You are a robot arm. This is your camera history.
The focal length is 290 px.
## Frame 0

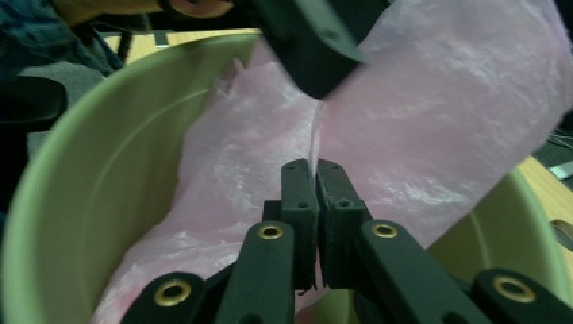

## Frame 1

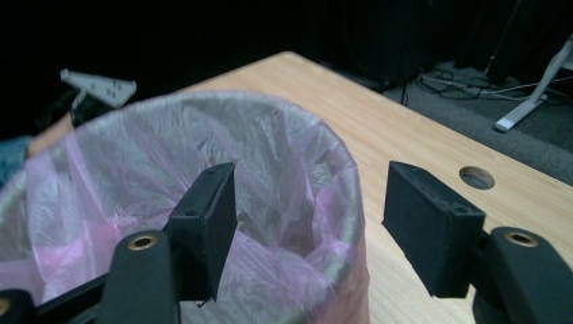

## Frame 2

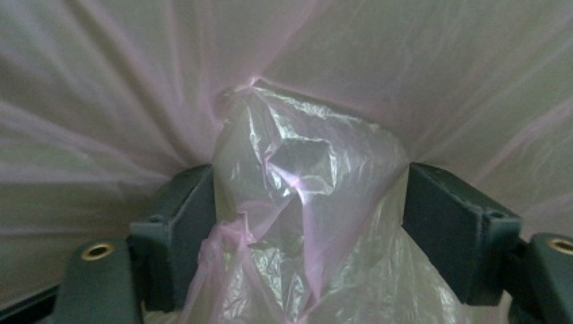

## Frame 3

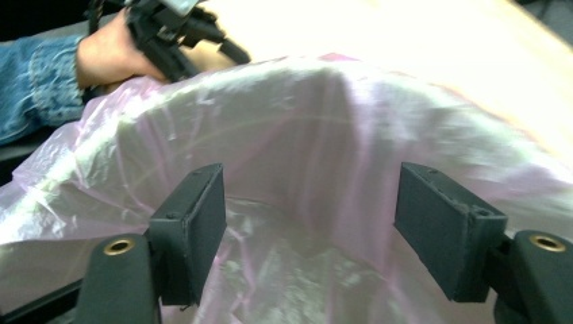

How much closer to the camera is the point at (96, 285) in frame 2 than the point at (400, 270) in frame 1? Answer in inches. 11.3 inches
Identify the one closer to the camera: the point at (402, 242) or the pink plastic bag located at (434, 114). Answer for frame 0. the point at (402, 242)
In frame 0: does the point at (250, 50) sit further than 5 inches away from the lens yes
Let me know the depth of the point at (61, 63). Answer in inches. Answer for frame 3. 13.1 inches
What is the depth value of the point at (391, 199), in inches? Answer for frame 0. 4.9 inches
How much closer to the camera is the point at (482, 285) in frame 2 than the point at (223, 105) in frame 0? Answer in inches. 4.5 inches
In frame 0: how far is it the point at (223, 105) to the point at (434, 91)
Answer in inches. 4.7 inches
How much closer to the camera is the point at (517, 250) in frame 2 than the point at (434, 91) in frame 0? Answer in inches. 2.8 inches
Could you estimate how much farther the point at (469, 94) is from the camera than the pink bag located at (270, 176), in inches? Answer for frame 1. 62.4 inches
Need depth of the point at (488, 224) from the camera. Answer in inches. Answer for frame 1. 15.2 inches
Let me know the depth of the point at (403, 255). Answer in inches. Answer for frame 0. 2.4 inches
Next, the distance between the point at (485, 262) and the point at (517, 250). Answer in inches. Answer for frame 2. 0.3 inches
